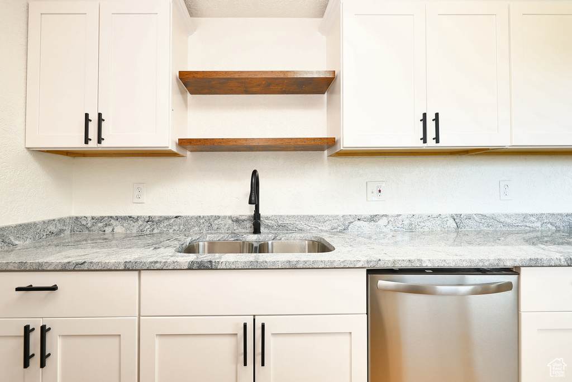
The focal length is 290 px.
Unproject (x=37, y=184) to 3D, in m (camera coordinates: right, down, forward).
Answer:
(-1.25, -0.03, 1.47)

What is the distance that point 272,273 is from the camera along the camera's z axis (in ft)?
3.59

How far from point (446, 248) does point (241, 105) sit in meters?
1.33

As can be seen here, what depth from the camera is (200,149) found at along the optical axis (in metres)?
1.65

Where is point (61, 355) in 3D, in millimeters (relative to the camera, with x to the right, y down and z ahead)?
(-819, 602, 1068)

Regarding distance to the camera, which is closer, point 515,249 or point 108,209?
point 515,249

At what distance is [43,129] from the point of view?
138cm

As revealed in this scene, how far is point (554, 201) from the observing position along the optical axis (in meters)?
1.78

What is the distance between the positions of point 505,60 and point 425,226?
938mm

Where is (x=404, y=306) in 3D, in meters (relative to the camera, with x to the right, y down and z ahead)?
(0.44, 0.43, 1.09)

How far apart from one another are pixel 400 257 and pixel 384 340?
0.32 meters

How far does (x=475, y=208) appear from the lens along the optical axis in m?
1.78

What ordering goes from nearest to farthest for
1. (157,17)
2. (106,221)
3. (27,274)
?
(27,274)
(157,17)
(106,221)

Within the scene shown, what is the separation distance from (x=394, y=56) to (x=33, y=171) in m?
1.86

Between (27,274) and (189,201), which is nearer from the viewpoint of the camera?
(27,274)

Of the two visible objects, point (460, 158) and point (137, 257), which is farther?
point (460, 158)

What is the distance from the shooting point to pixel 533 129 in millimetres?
1439

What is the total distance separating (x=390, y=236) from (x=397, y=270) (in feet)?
1.50

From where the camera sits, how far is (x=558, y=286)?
3.65 feet

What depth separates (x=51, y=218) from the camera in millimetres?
1553

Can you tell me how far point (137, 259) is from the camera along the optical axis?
1071 millimetres

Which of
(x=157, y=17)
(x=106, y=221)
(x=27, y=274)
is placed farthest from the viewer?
(x=106, y=221)

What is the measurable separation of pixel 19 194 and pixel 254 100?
1.26m
